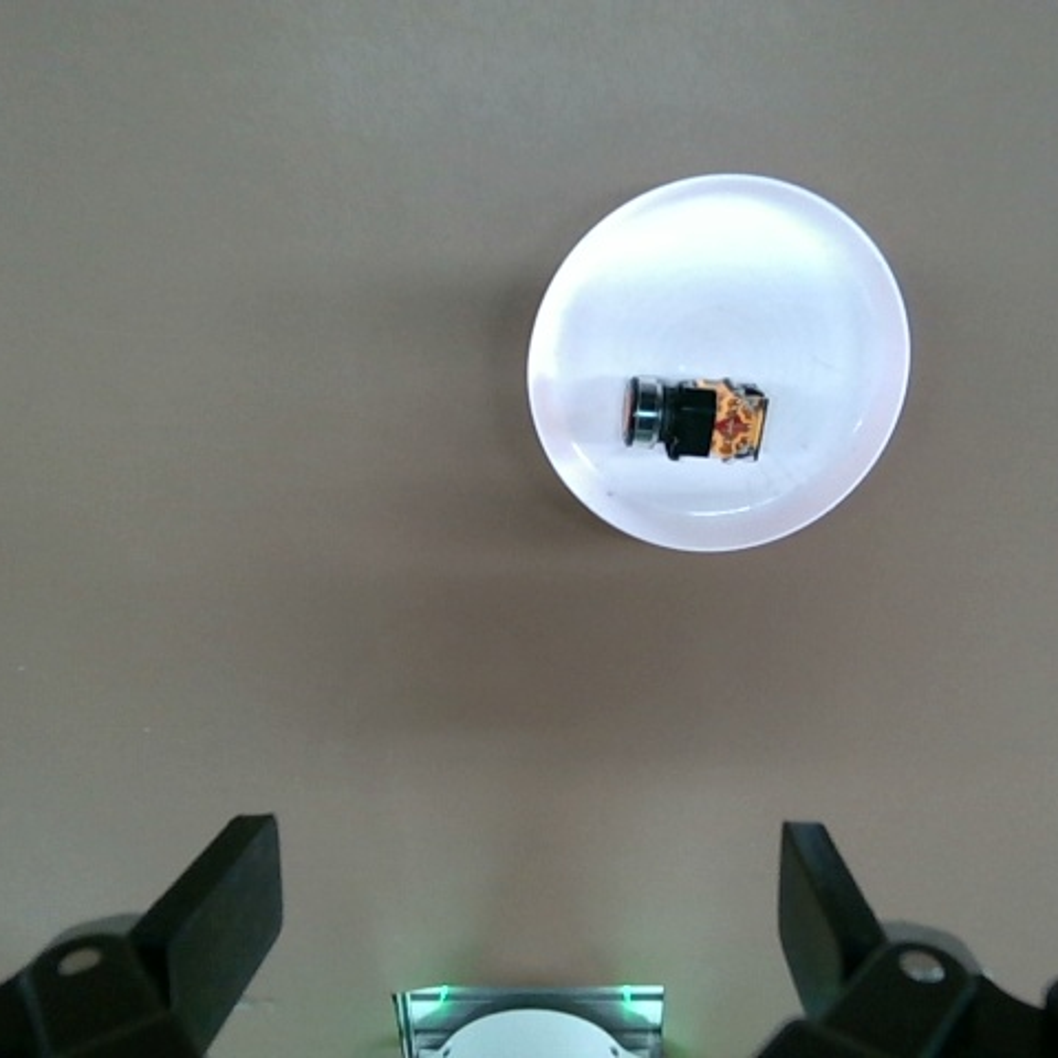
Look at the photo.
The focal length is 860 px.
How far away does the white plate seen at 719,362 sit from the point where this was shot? Roughly 42.7 cm.
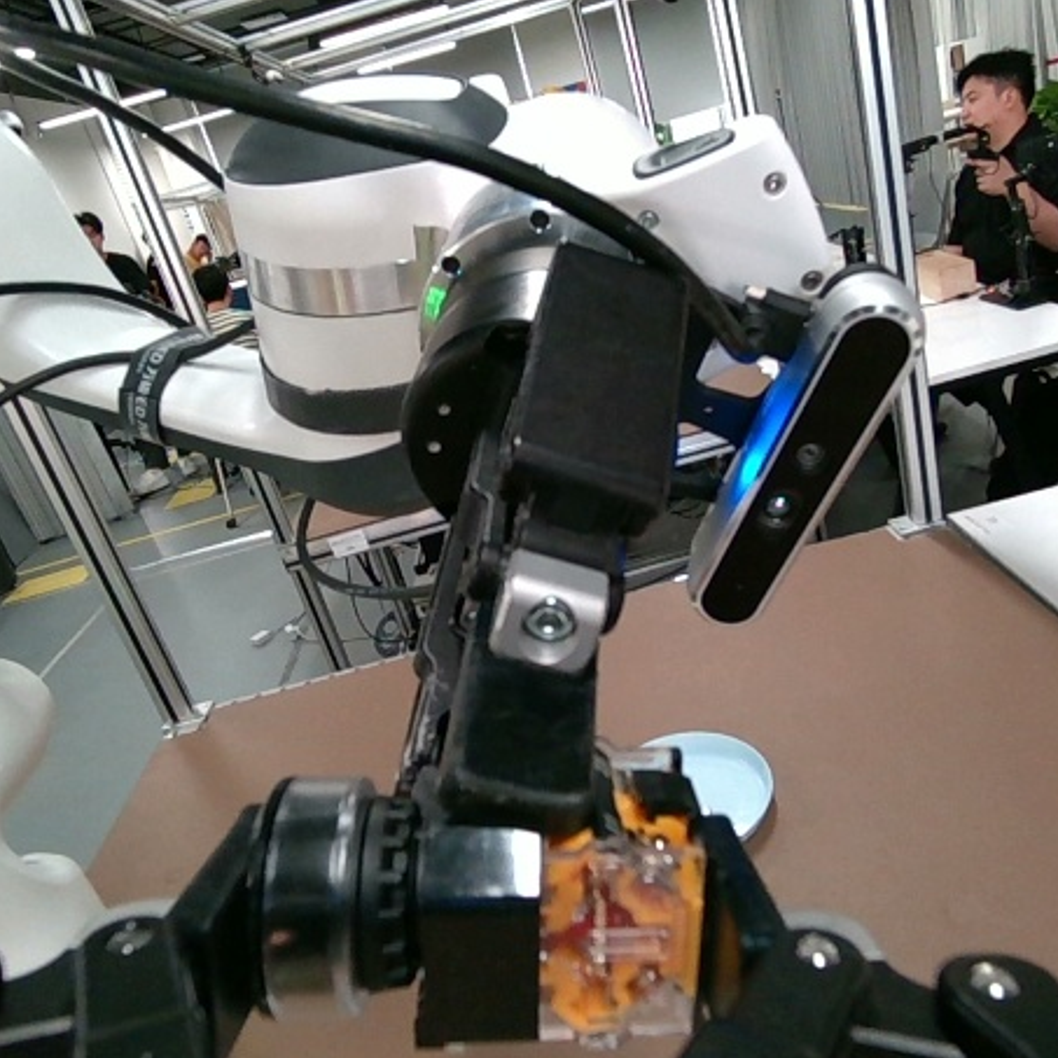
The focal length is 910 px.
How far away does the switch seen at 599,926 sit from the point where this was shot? Roughly 13.0 cm.
